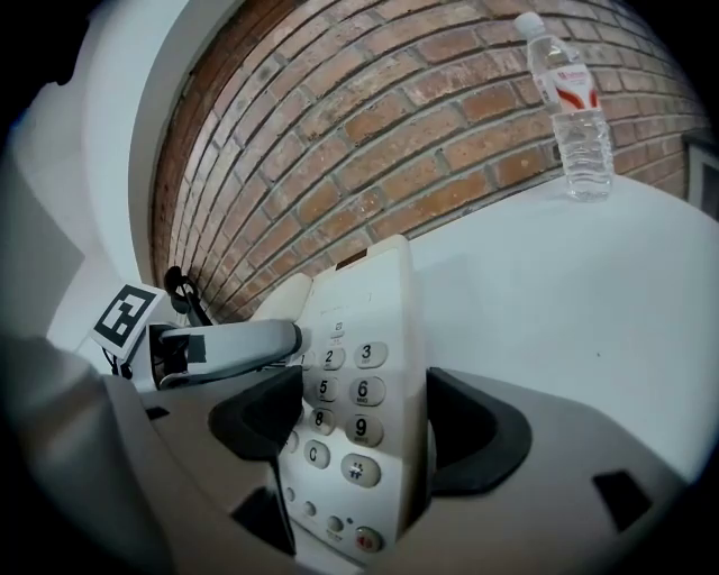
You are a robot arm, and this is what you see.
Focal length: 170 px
Give me the depth of the spot at x=491, y=230.
[1] 0.207 m [2] 0.304 m

[1] 0.207 m

Give me the depth of the spot at x=484, y=206.
[1] 0.380 m [2] 0.252 m

[2] 0.252 m

Give me the depth of the spot at x=314, y=375.
[1] 0.094 m [2] 0.201 m [3] 0.427 m

[1] 0.094 m

Give me the depth of the spot at x=314, y=319.
[1] 0.116 m [2] 0.082 m

[1] 0.116 m

